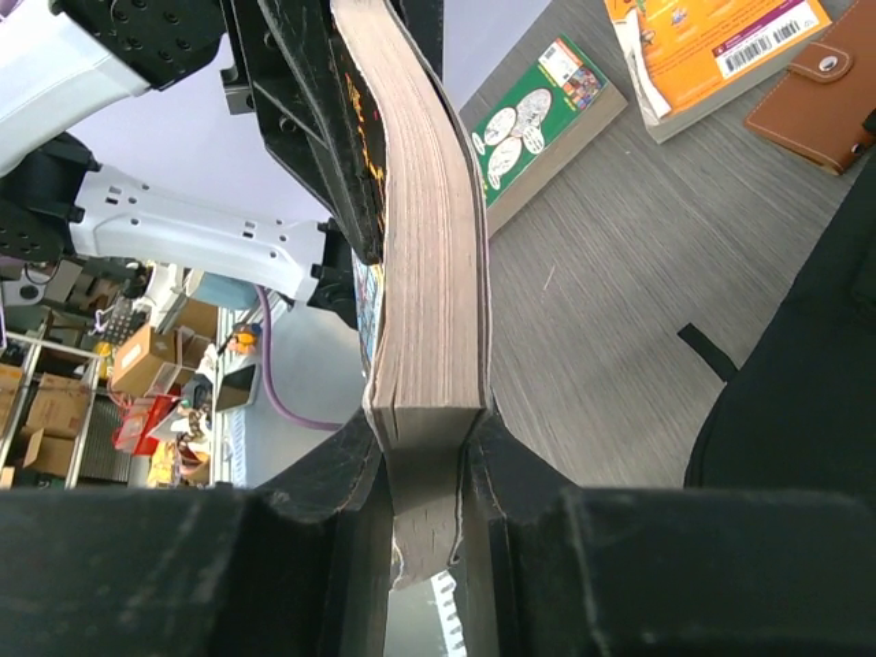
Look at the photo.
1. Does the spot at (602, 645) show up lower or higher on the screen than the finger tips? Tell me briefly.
The spot at (602, 645) is lower in the image.
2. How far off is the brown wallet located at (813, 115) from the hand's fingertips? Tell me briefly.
Estimated at 13.5 inches.
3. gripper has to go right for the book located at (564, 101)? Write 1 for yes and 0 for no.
1
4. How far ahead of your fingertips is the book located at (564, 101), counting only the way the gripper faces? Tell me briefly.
About 15.8 inches.
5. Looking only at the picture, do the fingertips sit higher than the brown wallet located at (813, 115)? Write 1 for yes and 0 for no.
0.
